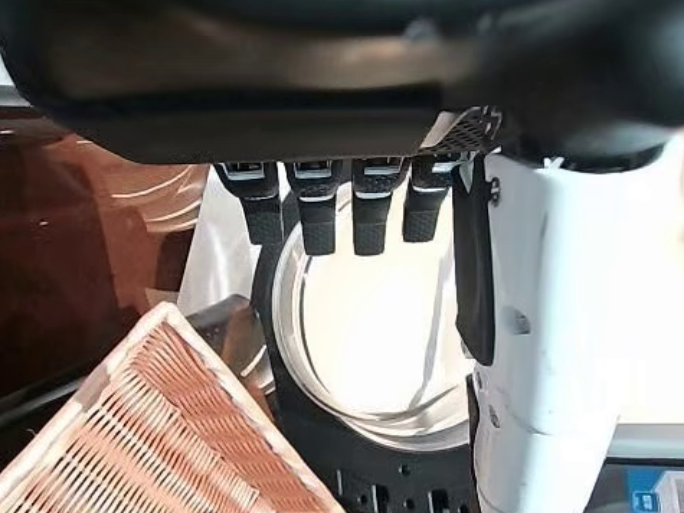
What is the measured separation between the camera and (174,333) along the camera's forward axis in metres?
0.312

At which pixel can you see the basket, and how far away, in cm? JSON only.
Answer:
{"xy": [143, 507], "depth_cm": 34.3}

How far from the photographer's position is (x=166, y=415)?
1.192 ft

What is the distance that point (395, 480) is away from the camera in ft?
1.445

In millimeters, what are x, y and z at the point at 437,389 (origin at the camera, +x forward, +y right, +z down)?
(444, 92, 131)

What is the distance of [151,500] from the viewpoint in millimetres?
349

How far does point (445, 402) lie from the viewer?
43.5 centimetres

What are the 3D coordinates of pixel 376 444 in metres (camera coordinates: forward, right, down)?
(0.459, 0.034, 0.192)

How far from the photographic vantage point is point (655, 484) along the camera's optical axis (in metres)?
0.344

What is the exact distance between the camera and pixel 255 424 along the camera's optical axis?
367mm

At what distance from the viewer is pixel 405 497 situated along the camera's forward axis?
431 millimetres
